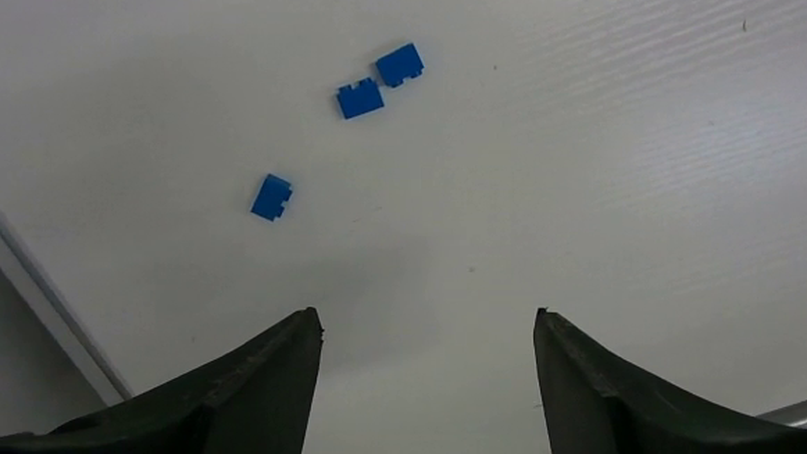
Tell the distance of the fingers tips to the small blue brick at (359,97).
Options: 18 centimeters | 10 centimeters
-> 10 centimeters
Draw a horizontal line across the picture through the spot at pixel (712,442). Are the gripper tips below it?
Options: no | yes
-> no
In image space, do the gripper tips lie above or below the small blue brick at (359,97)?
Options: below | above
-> below
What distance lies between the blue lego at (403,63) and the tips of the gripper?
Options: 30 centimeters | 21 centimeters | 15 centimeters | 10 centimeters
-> 10 centimeters
